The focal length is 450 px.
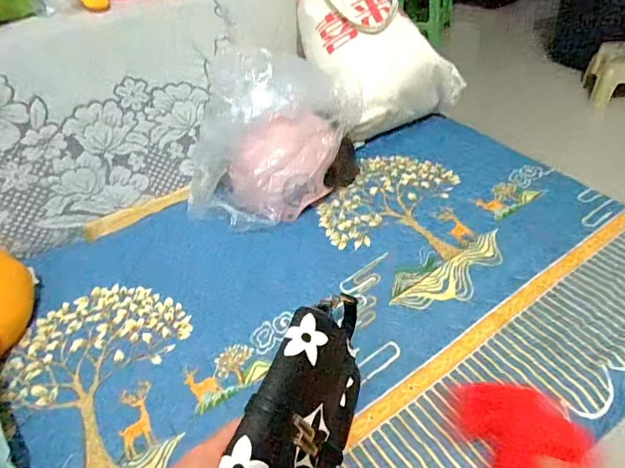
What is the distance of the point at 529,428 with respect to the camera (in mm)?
525

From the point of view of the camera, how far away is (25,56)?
2.490 feet

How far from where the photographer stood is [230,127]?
2.644 feet

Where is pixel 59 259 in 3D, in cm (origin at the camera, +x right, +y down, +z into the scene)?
(-47.6, 4.9, 84.5)

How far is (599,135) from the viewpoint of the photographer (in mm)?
2099

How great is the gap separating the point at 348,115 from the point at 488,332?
1.497 ft

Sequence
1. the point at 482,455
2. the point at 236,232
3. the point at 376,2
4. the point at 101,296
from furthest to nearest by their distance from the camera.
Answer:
the point at 376,2 > the point at 236,232 > the point at 101,296 > the point at 482,455

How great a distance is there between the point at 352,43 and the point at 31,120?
0.623 metres

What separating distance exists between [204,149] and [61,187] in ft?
0.901

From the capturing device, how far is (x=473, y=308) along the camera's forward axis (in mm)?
676

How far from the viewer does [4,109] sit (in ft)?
2.472

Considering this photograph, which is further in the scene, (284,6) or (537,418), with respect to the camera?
(284,6)

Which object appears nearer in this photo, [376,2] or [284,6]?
[376,2]

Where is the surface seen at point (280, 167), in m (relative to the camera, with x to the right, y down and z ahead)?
(-0.056, -0.118, 0.795)

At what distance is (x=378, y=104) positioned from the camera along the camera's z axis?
0.949 meters

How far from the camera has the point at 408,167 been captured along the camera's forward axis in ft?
3.103

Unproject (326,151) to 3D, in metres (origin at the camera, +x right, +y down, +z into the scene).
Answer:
(0.025, -0.148, 0.809)

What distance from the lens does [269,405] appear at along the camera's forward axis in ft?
1.442

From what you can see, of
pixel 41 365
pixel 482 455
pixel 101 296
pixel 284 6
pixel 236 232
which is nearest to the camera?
pixel 482 455

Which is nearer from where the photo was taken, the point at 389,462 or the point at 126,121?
the point at 389,462

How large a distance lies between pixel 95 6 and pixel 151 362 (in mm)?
627

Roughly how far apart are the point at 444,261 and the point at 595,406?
0.287 meters

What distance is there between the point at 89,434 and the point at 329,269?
41.2 centimetres
